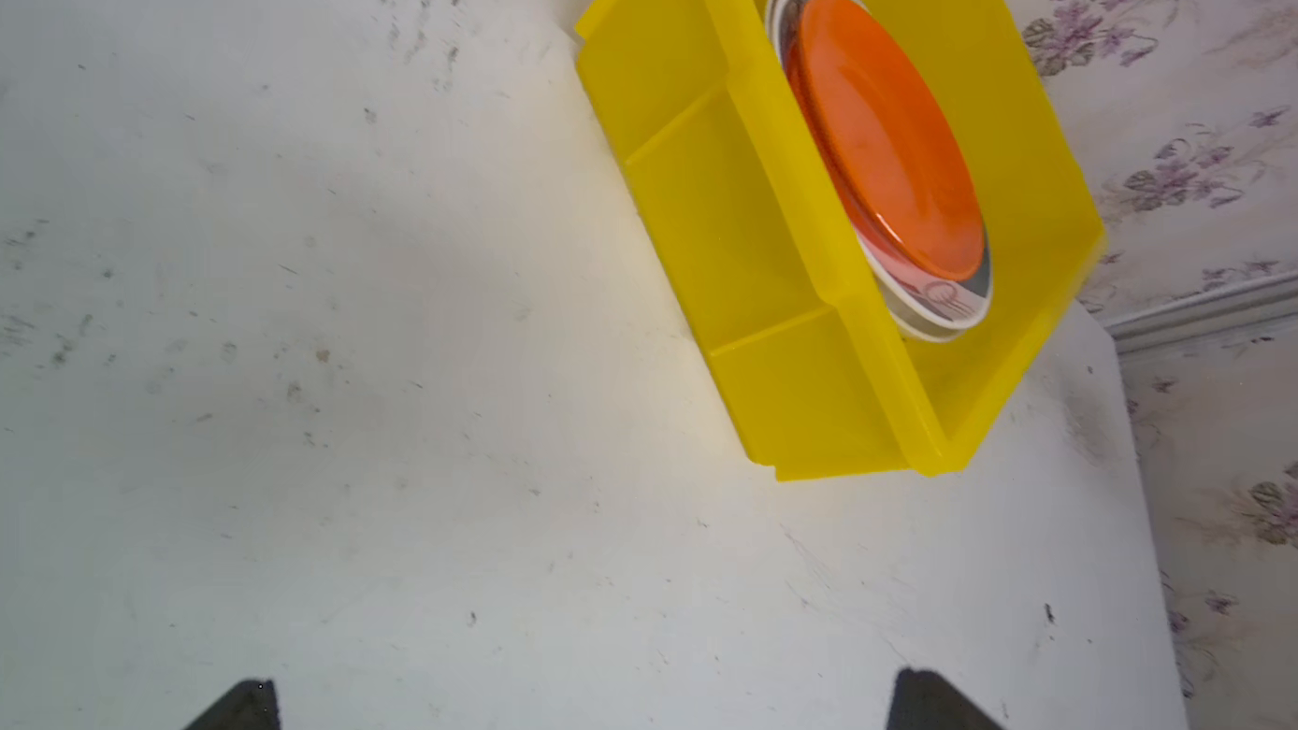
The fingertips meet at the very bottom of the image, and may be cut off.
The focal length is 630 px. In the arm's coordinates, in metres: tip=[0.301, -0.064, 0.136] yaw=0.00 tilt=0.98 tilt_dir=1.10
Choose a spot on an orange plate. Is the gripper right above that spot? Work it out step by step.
Orange plate: pixel (879, 120)
Spot straight below the gripper: (348, 666)
Error right in the picture: about 0.201 m
Error up in the picture: about 0.225 m
Picture right, in the arm's axes = (cos(yaw), sin(yaw)) = (cos(0.00), sin(0.00)) = (1.000, 0.000)
Picture up, in the arm's axes = (-sin(yaw), cos(yaw)) = (0.000, 1.000)
Move = error right * picture right + error up * picture up = 0.201 * (1.000, 0.000) + 0.225 * (0.000, 1.000) = (0.201, 0.225) m
Target = tip + move = (0.301, -0.064) + (0.201, 0.225) = (0.502, 0.161) m
Distance to move = sqrt(0.201^2 + 0.225^2) = 0.302 m
Lined up (within 0.02 m)? 0.302 >= 0.02, so no
